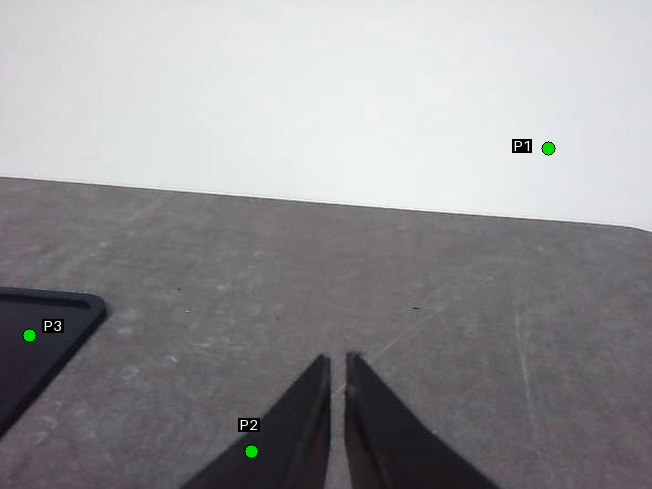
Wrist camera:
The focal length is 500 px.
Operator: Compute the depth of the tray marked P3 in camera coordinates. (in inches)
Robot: Approx. 15.4 in.
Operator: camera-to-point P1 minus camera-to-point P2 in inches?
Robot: Approx. 24.1 in.
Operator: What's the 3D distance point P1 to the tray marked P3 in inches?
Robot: Approx. 25.5 in.
